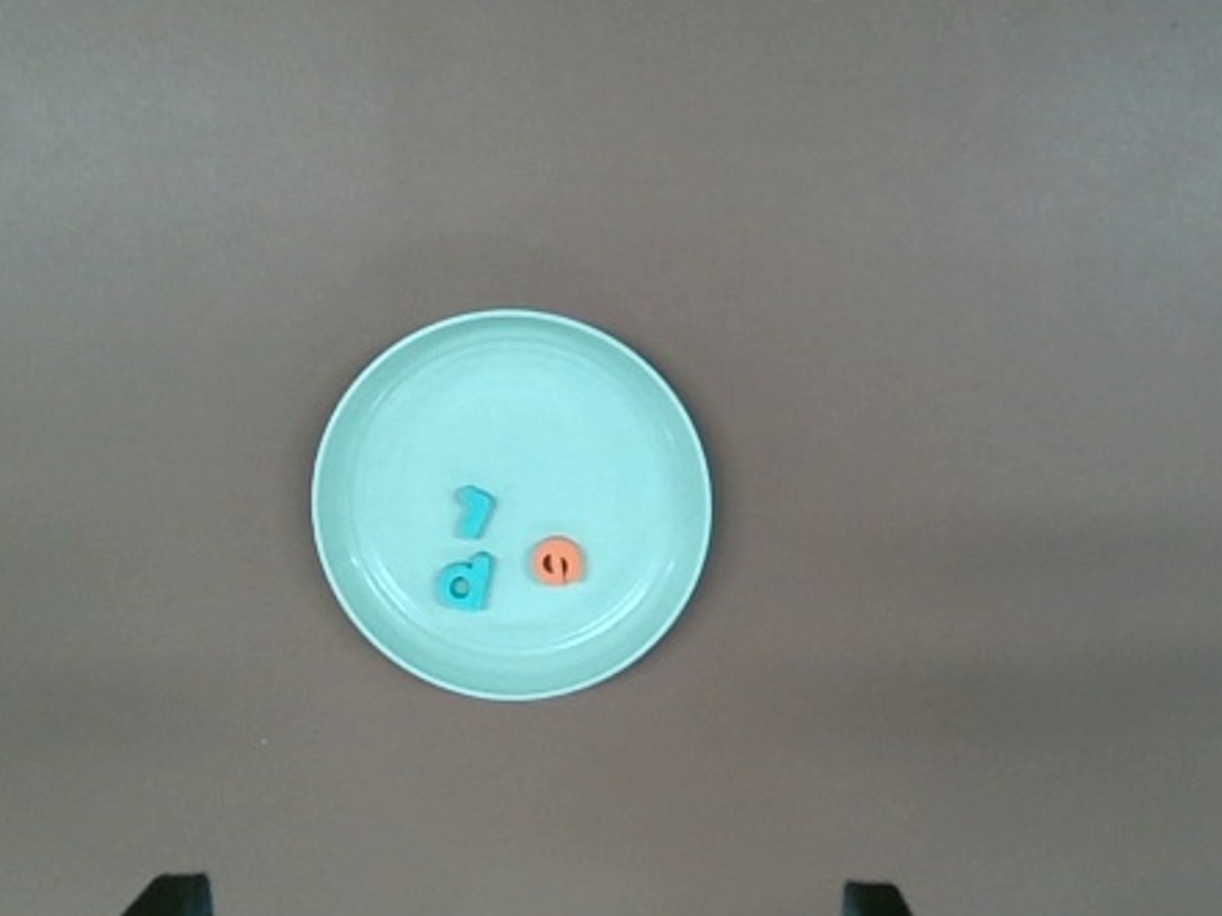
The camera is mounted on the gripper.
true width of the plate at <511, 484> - 19.8 cm.
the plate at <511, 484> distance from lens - 54.8 cm.
